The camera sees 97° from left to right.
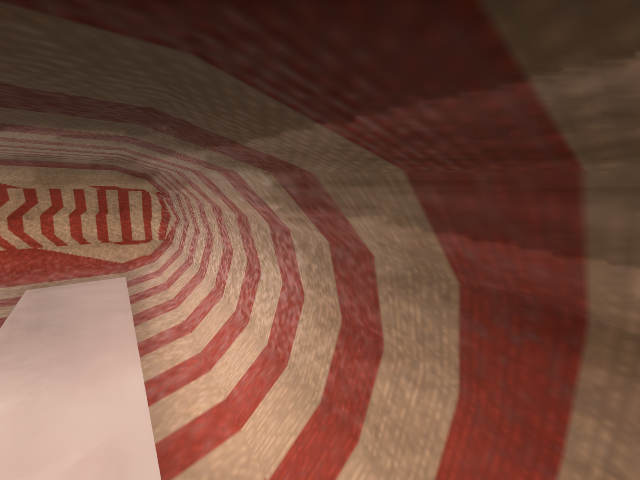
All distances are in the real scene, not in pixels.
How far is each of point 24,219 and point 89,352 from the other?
44.4 cm

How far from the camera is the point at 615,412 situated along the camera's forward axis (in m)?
0.089

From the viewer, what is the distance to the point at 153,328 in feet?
1.328

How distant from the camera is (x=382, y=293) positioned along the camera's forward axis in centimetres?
16.2

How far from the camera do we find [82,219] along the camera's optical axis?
2.119ft

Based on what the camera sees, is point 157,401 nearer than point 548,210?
No

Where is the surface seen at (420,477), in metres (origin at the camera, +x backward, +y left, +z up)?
(-0.148, -0.052, -0.124)

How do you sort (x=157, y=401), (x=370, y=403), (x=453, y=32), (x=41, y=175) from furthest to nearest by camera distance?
1. (x=41, y=175)
2. (x=157, y=401)
3. (x=370, y=403)
4. (x=453, y=32)

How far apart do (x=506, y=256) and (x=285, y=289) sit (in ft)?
0.705

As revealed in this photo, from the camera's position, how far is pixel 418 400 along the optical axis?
15.6 cm

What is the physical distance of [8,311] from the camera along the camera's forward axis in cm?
44.7

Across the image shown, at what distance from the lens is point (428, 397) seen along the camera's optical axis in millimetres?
152

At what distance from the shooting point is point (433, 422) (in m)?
0.148

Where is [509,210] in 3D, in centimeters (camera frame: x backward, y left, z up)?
(-7.1, -4.7, 0.7)

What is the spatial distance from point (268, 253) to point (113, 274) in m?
0.519

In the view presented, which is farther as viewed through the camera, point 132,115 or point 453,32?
point 132,115

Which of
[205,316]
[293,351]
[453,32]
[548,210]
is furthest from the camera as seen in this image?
[205,316]

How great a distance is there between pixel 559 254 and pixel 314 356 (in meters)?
0.191

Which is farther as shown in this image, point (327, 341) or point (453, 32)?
point (327, 341)

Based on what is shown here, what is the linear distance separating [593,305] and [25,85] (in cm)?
15.8

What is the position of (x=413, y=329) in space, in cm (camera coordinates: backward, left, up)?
(-15.1, -5.0, -4.8)

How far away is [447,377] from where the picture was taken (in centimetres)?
14.3

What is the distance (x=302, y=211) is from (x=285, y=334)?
0.140 meters
